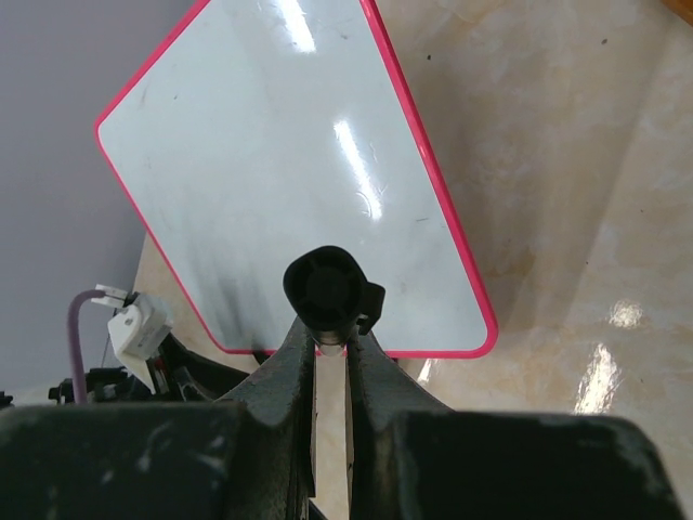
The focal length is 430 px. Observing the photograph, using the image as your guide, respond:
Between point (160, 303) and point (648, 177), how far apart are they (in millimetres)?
352

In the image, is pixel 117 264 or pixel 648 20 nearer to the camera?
pixel 648 20

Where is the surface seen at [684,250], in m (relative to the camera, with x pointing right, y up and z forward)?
(0.185, 0.007, 0.229)

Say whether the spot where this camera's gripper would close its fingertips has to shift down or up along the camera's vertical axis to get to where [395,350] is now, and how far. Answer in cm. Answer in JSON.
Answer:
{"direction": "down", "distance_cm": 4.3}

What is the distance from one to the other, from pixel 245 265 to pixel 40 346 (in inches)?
25.20

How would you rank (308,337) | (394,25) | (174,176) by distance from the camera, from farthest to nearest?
1. (394,25)
2. (174,176)
3. (308,337)

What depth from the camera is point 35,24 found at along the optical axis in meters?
0.631

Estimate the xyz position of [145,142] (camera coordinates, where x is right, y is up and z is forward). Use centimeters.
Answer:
(-17.2, 10.4, 36.1)

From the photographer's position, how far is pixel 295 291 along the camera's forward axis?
85 mm

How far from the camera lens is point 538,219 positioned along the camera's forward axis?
0.286m

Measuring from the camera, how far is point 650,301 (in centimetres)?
23.8

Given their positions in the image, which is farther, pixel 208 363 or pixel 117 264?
pixel 117 264

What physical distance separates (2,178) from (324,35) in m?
0.676

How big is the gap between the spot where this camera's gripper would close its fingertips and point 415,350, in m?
0.162

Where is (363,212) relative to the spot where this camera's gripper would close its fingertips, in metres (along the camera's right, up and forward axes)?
(0.015, 0.053, 0.128)

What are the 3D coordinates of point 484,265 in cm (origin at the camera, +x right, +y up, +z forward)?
(10.1, -0.2, 31.0)

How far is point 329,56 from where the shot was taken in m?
0.244

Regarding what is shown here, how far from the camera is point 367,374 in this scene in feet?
0.303

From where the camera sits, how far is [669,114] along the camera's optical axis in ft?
0.790

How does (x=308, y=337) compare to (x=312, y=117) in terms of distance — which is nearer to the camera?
(x=308, y=337)

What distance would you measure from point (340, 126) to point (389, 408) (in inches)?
8.53

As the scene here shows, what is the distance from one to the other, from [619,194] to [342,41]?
0.614ft

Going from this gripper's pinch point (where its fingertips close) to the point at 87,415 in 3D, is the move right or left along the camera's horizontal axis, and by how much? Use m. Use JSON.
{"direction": "left", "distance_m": 0.018}

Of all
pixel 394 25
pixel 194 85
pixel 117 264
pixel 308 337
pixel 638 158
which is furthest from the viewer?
pixel 117 264

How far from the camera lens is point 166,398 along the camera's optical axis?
1.169ft

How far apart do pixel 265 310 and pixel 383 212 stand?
161 millimetres

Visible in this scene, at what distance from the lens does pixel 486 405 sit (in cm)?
29.7
